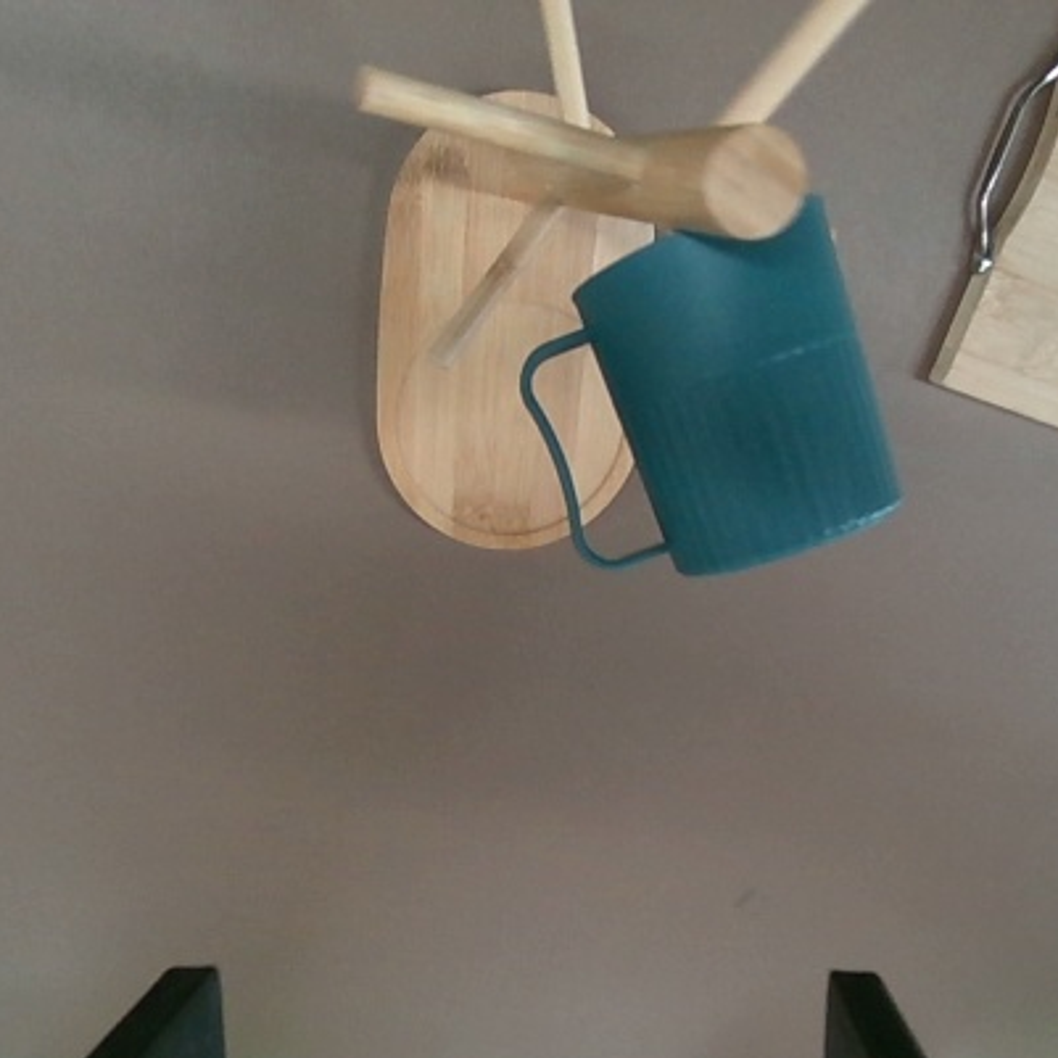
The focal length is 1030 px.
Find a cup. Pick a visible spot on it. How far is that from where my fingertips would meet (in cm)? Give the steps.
Where the fingertips would meet: at (524, 1031), depth ~ 16.4 cm
Cup: at (724, 341), depth ~ 28.1 cm
Ahead = object depth - fingertip depth = 28.1 - 16.4 = 11.7 cm
Right of the fingertips ~ 4.8 cm
Down from the fingertips ~ -14.6 cm
Distance = sqrt(ahead**2 + right**2 + down**2) = sqrt(11.7**2 + 4.8**2 + (-14.6)**2) = 19.3 cm
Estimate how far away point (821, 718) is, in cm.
66.4
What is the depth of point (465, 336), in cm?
37.2
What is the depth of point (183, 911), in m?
0.611
